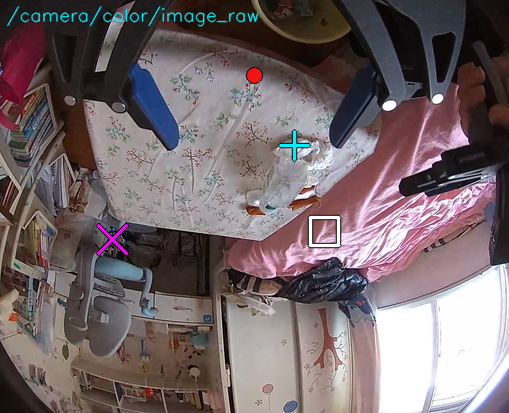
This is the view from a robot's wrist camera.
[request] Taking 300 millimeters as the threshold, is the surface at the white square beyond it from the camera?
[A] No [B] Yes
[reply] [B] Yes
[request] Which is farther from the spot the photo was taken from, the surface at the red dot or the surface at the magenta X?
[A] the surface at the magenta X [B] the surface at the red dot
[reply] [A] the surface at the magenta X
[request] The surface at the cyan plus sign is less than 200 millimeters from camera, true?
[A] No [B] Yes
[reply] [A] No
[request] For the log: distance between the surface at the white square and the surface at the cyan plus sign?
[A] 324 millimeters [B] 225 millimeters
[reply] [A] 324 millimeters
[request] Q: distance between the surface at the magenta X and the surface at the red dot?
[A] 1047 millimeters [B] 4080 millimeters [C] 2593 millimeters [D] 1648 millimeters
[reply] [D] 1648 millimeters
